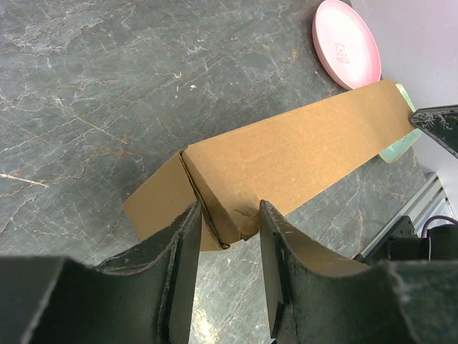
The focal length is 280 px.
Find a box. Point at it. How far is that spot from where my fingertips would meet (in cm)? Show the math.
Where the fingertips would meet: at (229, 208), depth ≈ 14.9 cm
Box: at (280, 159), depth ≈ 18.1 cm
Forward = object depth − fingertip depth = 18.1 − 14.9 = 3.2 cm
Right of the fingertips ≈ 3.2 cm
Down from the fingertips ≈ -2.7 cm
Total distance = √(forward² + right² + down²) = √(3.2² + 3.2² + (-2.7)²) = 5.3 cm
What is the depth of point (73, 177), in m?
0.282
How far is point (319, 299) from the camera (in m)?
0.049
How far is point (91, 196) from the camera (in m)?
0.288
